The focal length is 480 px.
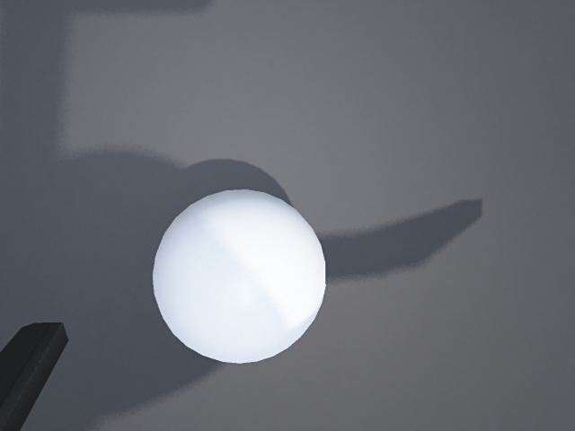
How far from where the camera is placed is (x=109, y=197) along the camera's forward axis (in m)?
0.123

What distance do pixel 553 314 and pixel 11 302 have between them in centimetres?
16.1

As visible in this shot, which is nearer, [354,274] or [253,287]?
[253,287]

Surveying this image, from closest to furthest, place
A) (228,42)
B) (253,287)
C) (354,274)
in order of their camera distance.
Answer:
(253,287), (228,42), (354,274)

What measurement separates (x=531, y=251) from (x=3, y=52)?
15.4cm

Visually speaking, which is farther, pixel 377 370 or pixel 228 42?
pixel 377 370

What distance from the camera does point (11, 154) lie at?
4.60 inches

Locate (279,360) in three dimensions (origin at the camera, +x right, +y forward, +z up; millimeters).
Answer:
(-2, 142, -43)

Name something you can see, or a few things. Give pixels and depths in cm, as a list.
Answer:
- ball [239, 276]: 9.3 cm

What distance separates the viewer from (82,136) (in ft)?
0.389

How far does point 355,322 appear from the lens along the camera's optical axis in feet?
0.470

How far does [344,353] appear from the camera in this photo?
14.5 centimetres

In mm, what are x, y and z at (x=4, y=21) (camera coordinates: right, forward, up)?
(-65, 110, 45)

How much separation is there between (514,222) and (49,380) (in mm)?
141

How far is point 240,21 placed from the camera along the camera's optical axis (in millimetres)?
119

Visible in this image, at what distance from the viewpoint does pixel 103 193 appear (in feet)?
0.402

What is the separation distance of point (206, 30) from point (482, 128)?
8.1 centimetres

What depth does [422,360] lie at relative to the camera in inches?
5.91
